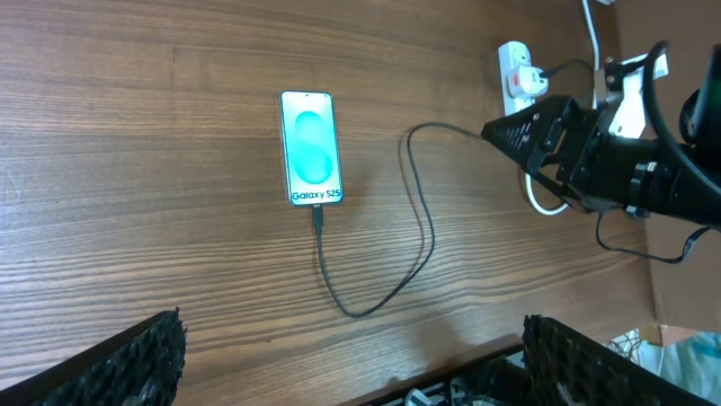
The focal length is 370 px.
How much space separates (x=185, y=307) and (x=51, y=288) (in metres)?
0.12

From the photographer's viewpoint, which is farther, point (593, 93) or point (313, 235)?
point (593, 93)

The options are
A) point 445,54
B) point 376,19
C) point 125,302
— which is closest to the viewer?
point 125,302

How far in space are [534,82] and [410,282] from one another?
1.293ft

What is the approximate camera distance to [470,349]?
0.57 meters

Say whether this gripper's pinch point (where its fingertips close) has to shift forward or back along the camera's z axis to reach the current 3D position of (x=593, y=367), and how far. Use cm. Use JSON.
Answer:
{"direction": "back", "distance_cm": 2.3}

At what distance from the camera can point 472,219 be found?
591 mm

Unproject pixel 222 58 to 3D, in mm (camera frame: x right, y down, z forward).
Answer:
(-165, -173, 432)

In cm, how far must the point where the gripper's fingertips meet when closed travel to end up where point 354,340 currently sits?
40.9

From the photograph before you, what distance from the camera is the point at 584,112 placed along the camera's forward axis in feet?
0.99

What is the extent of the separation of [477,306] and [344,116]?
1.179 ft

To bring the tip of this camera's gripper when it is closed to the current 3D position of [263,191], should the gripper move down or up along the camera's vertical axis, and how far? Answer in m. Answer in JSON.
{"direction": "up", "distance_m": 0.049}

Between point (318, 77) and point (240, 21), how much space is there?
0.373 feet

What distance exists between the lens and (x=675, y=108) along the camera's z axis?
0.78 m

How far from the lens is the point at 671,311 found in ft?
2.63

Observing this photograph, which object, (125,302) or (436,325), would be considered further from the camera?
(436,325)

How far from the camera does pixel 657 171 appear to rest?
272mm

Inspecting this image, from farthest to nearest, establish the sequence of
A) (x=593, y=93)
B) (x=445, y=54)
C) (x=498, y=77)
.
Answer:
(x=593, y=93) → (x=498, y=77) → (x=445, y=54)

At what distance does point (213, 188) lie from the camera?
1.360 feet

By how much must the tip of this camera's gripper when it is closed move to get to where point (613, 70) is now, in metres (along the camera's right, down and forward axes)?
(0.221, -0.150, 0.220)

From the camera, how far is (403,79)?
0.55 meters

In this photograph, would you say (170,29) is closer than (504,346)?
Yes

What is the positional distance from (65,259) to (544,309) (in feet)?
2.29

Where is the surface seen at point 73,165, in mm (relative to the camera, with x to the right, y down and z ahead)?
(-284, -38, 356)

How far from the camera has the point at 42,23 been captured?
35.6 centimetres

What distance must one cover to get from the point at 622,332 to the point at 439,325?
49.1 cm

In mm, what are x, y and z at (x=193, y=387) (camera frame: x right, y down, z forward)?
(-180, 196, 388)
